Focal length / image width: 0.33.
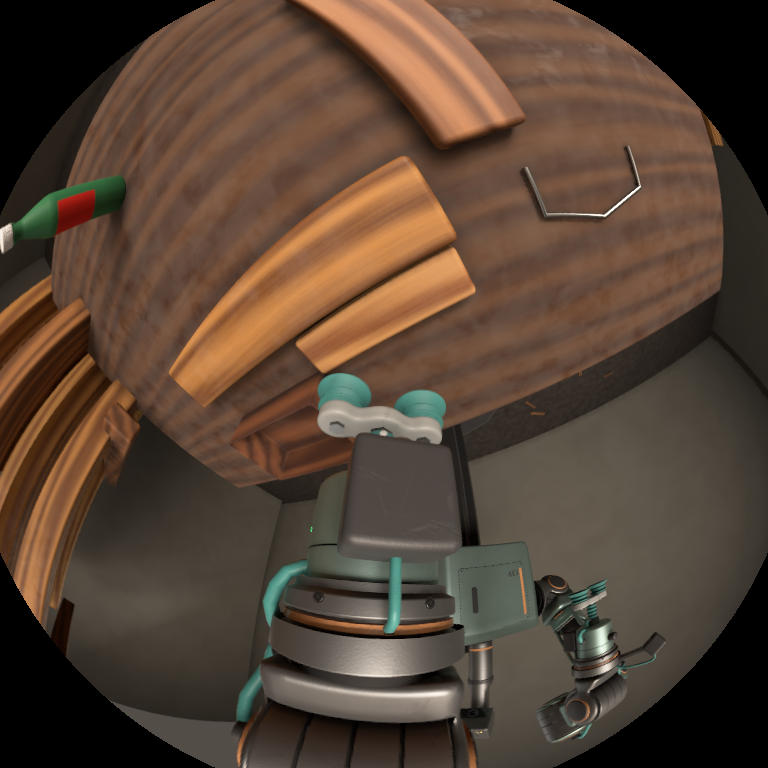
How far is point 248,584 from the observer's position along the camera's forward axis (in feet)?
5.634

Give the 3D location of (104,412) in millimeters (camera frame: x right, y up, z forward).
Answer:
(-676, -69, 337)

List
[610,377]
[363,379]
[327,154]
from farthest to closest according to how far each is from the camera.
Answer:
[610,377] > [363,379] > [327,154]

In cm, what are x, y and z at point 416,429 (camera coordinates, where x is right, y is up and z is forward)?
(1.7, -2.4, 13.2)

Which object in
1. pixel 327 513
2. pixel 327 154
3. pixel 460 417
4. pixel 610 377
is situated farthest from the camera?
pixel 610 377

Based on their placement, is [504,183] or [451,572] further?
[451,572]

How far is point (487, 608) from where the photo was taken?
385mm

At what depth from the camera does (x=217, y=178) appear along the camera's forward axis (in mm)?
175

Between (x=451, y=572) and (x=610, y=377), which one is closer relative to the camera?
(x=451, y=572)

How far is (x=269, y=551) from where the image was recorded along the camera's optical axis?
7.388 ft

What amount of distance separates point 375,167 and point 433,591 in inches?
12.02

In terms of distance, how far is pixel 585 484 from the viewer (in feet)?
3.917

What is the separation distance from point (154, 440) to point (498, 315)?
2662mm

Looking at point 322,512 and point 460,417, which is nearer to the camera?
point 322,512

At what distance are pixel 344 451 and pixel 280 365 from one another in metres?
0.170

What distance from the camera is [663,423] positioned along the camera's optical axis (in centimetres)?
98.6

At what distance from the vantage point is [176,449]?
177.5cm

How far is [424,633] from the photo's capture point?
46 mm

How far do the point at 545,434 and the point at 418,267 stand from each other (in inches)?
74.82

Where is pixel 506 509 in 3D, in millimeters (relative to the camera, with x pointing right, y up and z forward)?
(834, -854, 1436)

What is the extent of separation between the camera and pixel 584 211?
0.589 ft

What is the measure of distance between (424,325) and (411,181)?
169mm

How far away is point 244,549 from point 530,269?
9.673 ft
